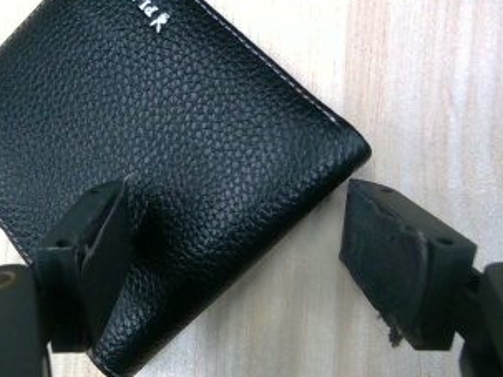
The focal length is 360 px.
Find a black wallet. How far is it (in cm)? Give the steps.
Location: (126, 88)
Opposite edges: (20, 249), (247, 40)
Span in pixels = √((247 - 20)² + (249 - 40)²) = 309 px
Real span ≈ 8.9 cm
Distance = focal length · real span / span in pixels = 360 · 8.9 / 309 = 10.4 cm
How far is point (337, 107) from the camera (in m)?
0.110
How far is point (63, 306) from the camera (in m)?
0.067
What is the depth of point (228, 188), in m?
0.102
